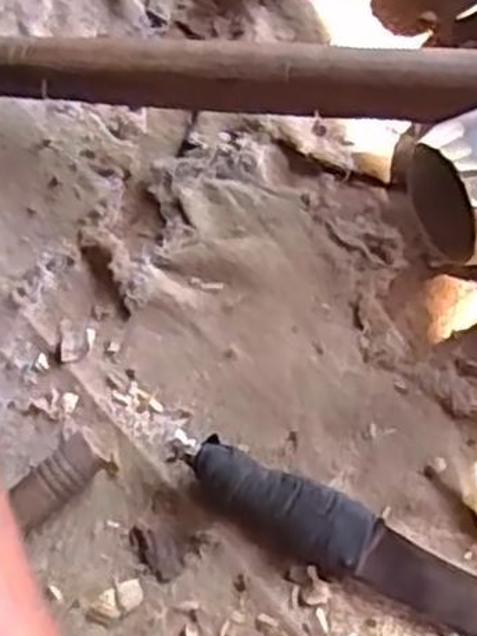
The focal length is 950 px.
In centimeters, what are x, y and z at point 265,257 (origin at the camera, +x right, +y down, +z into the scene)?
(1.7, -3.9, 60.0)

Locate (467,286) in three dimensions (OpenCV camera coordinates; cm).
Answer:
(14.1, -2.0, 58.4)

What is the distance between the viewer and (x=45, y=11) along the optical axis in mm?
681

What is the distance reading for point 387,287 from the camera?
58.4 centimetres

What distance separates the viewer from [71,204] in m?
0.623

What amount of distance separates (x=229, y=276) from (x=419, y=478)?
16.5cm

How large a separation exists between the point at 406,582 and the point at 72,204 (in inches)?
12.12

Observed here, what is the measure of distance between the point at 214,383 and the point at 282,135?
0.568 ft

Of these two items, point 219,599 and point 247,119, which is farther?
point 247,119

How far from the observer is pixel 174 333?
588mm

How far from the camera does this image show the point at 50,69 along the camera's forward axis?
0.606 meters

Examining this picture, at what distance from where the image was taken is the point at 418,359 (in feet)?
1.859

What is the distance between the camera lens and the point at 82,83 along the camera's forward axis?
603 millimetres

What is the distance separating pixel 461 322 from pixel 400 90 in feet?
0.474

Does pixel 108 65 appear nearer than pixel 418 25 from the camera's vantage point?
Yes

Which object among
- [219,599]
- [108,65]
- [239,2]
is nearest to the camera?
[219,599]

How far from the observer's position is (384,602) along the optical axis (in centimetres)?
52.0

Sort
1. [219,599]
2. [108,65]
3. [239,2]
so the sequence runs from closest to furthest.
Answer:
[219,599], [108,65], [239,2]

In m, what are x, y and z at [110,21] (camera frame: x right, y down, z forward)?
(-0.094, -0.217, 0.676)

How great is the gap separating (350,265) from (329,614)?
0.201m

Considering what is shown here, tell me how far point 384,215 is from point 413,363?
10.1 cm

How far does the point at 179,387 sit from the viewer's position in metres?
0.578
